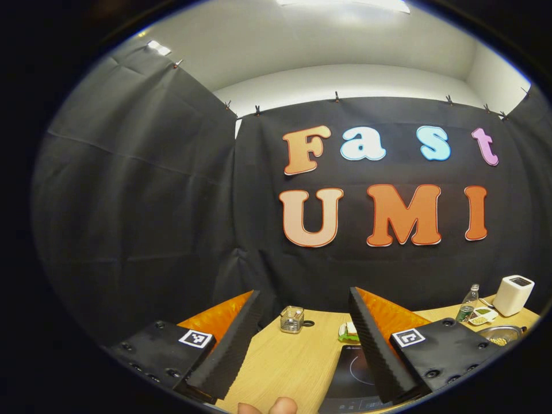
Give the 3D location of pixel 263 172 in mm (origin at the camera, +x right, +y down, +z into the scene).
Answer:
(-72, -220, 1012)

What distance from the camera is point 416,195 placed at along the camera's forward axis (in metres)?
0.64

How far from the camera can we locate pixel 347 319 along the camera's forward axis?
23.61 inches

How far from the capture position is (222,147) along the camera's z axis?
967 millimetres

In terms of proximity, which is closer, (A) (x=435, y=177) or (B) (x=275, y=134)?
(A) (x=435, y=177)

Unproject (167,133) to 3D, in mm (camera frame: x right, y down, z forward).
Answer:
(-472, -350, 624)

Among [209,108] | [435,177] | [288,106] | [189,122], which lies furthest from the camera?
[288,106]

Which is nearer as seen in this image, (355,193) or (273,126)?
(355,193)

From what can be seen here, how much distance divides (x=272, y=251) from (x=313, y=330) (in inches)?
19.38

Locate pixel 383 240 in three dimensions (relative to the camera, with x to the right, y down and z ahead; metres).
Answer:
(0.458, 0.162, 0.678)

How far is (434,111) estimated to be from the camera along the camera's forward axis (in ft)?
2.03

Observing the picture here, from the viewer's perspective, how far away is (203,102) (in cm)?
82.9

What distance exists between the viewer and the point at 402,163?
68.5cm

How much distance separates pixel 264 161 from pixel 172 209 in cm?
59.6

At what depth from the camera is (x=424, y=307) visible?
52.1 cm

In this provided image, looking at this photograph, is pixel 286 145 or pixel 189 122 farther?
pixel 286 145

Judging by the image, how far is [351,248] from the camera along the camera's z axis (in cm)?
74.2

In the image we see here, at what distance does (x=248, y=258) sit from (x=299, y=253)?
0.26 meters

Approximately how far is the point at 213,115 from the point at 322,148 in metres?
0.66

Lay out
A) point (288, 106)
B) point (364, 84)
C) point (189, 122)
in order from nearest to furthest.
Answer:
point (189, 122) → point (288, 106) → point (364, 84)

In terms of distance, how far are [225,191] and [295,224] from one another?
0.41 m

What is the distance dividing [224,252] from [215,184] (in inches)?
14.79

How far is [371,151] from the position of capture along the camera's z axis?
2.511 feet
